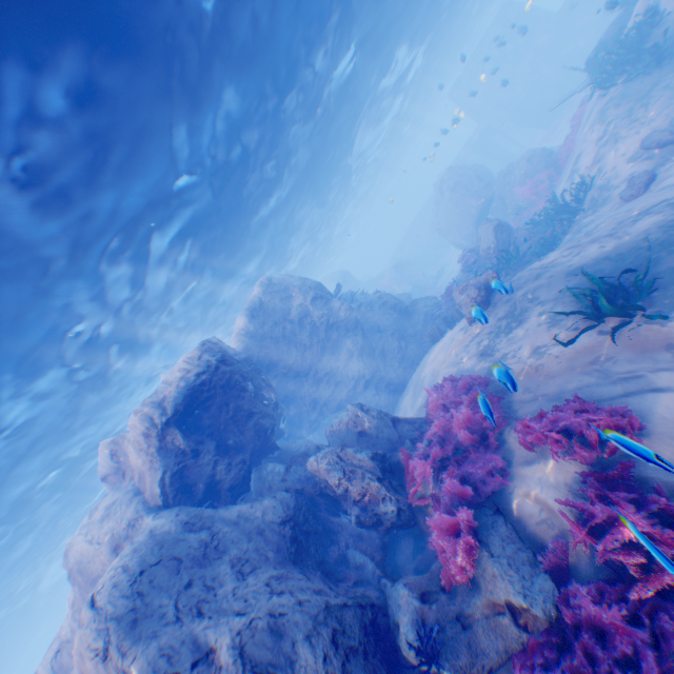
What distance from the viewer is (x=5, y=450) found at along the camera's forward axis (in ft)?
40.6

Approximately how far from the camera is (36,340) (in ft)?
33.7

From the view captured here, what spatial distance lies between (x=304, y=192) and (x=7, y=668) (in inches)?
2396

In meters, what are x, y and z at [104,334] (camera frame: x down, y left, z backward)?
(-0.10, 9.07, -13.16)

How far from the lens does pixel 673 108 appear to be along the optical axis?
36.6 feet

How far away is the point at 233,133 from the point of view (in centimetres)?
1216

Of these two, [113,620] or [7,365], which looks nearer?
[113,620]

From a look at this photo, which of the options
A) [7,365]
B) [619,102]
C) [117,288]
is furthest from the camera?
[619,102]

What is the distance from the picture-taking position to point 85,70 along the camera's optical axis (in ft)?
22.2

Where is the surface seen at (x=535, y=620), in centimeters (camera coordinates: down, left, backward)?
(334, -234, -397)

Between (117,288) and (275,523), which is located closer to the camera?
(275,523)

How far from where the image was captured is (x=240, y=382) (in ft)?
32.3

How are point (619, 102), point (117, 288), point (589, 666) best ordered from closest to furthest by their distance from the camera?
point (589, 666) → point (117, 288) → point (619, 102)

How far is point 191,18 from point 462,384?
10.8 metres

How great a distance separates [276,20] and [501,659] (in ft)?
51.4

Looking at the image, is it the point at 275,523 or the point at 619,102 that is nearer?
the point at 275,523

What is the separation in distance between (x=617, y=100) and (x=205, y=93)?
15449 mm

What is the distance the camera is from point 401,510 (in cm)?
662

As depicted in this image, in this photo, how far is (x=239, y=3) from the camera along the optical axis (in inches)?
351

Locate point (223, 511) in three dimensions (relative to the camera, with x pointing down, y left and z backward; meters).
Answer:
(3.79, 2.46, -7.32)

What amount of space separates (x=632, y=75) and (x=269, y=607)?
67.8ft

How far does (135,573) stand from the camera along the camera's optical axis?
19.1 ft

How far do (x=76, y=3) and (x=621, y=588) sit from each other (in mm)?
11787
